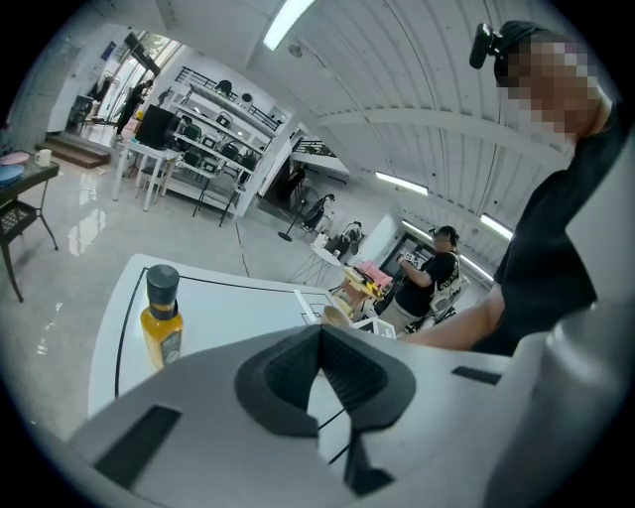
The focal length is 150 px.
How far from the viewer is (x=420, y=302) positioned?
3.355 ft

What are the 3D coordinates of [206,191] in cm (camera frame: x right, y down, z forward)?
(-175.2, -93.7, 195.7)

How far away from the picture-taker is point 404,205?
13.677 feet

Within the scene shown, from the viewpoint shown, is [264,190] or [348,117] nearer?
[348,117]

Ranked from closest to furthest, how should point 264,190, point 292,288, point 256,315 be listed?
point 256,315, point 292,288, point 264,190

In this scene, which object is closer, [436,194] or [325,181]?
[436,194]

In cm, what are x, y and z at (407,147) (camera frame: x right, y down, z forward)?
(155.2, -181.5, 207.5)

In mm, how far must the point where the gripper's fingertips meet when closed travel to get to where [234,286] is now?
418

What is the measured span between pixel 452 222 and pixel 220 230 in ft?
16.460

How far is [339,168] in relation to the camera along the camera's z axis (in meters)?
4.478

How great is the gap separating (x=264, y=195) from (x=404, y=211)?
4753 mm

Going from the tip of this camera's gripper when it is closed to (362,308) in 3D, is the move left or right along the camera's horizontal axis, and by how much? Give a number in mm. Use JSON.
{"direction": "right", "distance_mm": 876}

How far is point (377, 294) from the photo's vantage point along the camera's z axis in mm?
1522

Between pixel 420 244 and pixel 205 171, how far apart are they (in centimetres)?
578.0

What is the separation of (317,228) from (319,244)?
3.317 metres

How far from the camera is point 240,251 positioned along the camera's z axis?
80.39 inches

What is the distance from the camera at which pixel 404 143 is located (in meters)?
2.032

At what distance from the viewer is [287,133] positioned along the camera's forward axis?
266.4 cm

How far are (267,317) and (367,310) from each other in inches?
107.43

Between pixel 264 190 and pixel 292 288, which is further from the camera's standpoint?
pixel 264 190

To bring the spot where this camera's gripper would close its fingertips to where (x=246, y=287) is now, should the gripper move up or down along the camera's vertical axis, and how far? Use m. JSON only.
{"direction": "down", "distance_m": 0.065}

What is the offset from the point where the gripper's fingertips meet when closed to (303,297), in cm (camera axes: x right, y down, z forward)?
(-7.0, 13.7, 49.4)

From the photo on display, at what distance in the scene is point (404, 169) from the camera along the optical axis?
9.006 ft

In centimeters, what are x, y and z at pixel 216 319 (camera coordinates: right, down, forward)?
(-24.3, 16.5, 30.1)

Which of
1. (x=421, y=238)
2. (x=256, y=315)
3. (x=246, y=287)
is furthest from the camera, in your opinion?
(x=421, y=238)

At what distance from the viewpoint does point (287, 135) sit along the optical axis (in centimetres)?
268.5

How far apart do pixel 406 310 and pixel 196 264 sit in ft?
6.698
